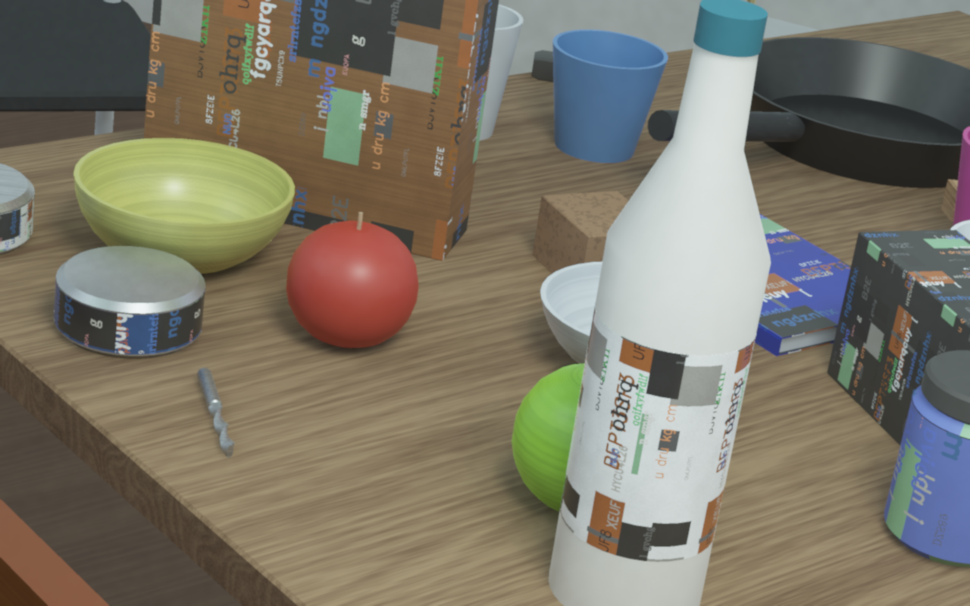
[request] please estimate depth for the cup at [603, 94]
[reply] 1.56 m
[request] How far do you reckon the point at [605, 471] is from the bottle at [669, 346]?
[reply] 0.07 m
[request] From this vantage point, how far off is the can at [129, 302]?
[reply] 1.20 m
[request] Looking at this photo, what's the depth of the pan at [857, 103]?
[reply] 1.79 m
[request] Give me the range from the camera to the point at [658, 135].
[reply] 1.49 m
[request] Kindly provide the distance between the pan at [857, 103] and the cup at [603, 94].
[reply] 0.32 m
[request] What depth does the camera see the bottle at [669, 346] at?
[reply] 0.97 m
